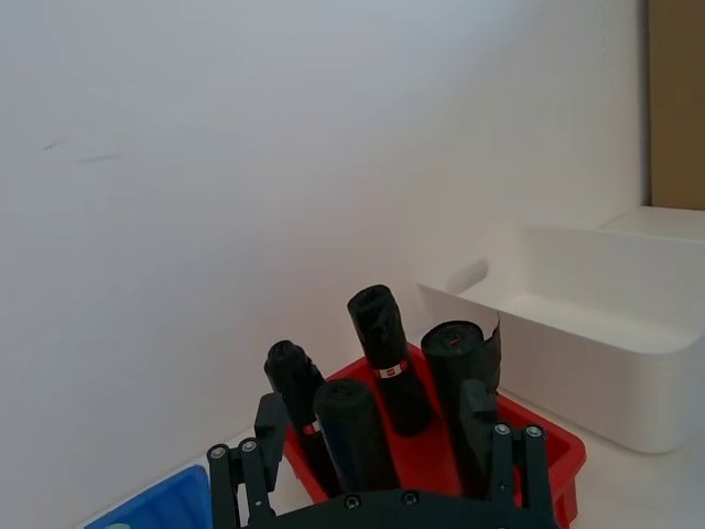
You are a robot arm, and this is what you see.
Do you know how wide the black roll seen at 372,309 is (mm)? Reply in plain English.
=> I'd put it at 37 millimetres.
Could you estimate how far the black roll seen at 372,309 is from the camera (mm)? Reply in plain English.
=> The camera is 391 millimetres from the black roll seen at 372,309.
